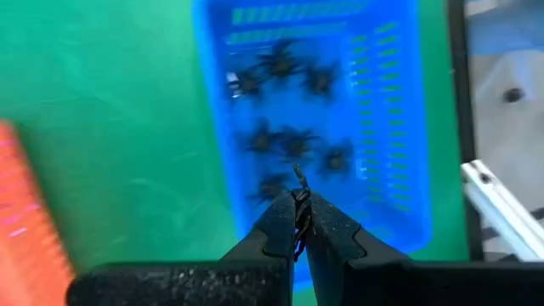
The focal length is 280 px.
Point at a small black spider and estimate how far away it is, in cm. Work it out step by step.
Pixel: (273, 187)
Edges: (254, 198), (286, 174)
Span in pixels = √((286 - 254)² + (198 - 174)²) = 40 px
Actual span ≈ 2.8 cm
Distance = focal length · actual span / span in pixels = 280 · 2.8 / 40 = 19.6 cm
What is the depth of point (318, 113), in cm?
19.3
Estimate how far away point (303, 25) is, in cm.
16.1
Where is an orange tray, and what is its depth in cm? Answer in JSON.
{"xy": [36, 275], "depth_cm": 16.2}
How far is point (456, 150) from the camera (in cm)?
23.6
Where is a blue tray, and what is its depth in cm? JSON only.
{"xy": [352, 36], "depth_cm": 18.1}
